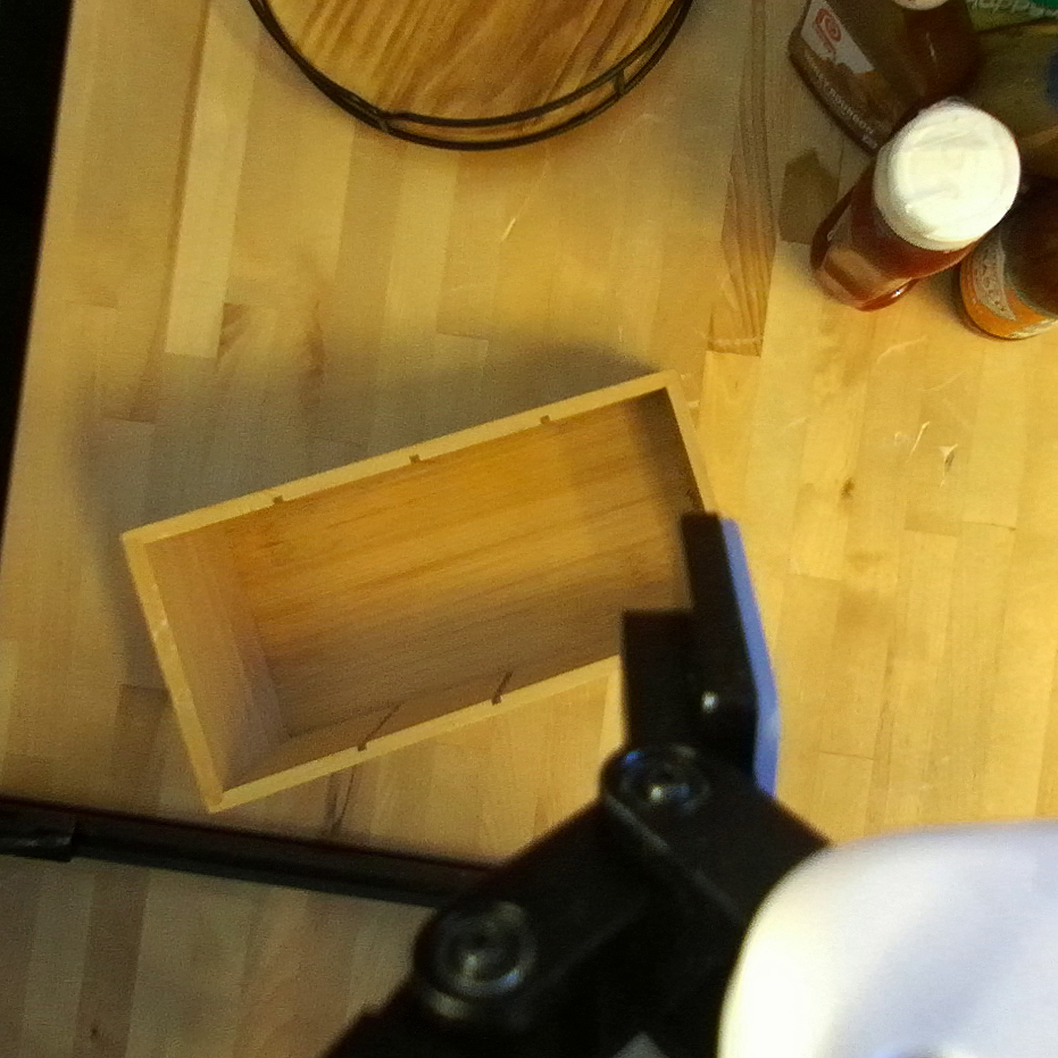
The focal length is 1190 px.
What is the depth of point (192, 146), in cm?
62.6
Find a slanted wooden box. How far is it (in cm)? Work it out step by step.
Pixel: (380, 599)
Opposite edges: (163, 674), (707, 504)
Apparent size = √((707 − 163)² + (674 − 504)²) = 570 px
Physical size ≈ 26.9 cm
Distance = focal length × physical size / apparent size = 1190 × 26.9 / 570 = 56.2 cm
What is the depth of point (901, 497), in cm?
61.3
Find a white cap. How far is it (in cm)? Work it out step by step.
Pixel: (948, 160)
Opposite edges: (891, 227), (1004, 127)
Apparent size = √((1004 − 891)² + (227 − 127)²) = 151 px
Physical size ≈ 5.8 cm
Distance = focal length × physical size / apparent size = 1190 × 5.8 / 151 = 45.7 cm
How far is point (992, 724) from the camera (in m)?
0.61
